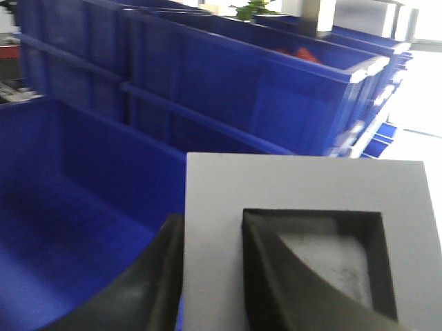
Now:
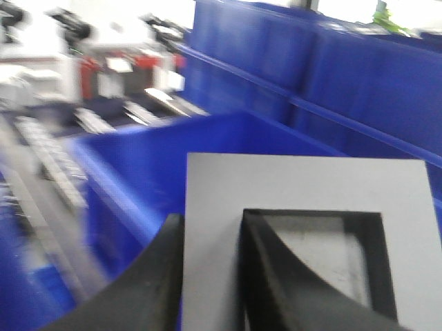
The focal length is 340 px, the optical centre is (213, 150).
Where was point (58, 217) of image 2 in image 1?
out of view
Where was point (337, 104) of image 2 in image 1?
[156, 87]
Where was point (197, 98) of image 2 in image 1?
[42, 87]
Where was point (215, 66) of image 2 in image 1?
[50, 52]
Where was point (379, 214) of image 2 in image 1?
moved
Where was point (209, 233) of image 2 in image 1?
moved
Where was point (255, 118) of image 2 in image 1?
[60, 106]
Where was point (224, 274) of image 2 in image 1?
moved
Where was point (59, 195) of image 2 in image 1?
out of view
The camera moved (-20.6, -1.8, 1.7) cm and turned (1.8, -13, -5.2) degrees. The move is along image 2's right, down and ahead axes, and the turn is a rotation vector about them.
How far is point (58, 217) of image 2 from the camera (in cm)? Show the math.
Same point in image 1: out of view, so can't triangulate
Estimated depth ≈ 59.4 cm
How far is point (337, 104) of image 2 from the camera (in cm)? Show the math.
Same point in image 1: (156, 87)
Lens distortion: small
Corrected for the turn = (156, 87) rotated by (-1.8, 13, 5.2) degrees = (239, 97)
Parallax in x = 239 - 337 = -98 px
Pixels from centre = 239 - 213 = 26 px
Depth = (focal length × move right - pixels from centre × move ahead) / parallax = (340 × (-20.6) - 26 × 1.7) / (-98) = (-7004 - 44.2) / (-98) = -7048.2 / (-98) = 71.9 cm
